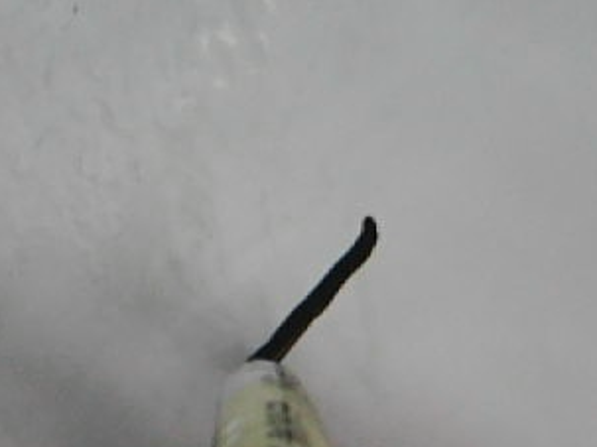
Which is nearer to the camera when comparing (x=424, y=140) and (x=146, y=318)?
(x=424, y=140)

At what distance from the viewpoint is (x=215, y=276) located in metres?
0.194

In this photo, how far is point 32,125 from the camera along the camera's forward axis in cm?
20.9

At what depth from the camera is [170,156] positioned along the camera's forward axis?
19.6 centimetres

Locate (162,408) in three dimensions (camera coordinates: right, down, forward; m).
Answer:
(-0.029, 0.039, 0.202)

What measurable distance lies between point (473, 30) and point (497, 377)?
61 mm

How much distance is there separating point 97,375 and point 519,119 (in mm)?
104

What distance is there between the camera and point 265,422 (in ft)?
0.409

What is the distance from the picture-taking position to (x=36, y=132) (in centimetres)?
20.9

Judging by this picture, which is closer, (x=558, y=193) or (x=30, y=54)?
(x=558, y=193)

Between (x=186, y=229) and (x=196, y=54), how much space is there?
0.035 m

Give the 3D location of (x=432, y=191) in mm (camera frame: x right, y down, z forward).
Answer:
(24, -6, 174)

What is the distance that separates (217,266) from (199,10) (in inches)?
1.99

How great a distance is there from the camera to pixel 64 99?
20.6cm

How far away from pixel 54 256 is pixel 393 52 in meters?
0.087

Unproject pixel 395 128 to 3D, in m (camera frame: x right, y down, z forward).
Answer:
(0.018, -0.017, 0.177)

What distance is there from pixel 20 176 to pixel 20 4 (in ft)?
0.120

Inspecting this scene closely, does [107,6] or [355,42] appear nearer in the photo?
[355,42]

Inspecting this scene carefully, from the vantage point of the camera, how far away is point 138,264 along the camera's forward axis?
0.201 metres

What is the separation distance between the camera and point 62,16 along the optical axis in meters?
0.205

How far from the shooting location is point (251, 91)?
18.8cm
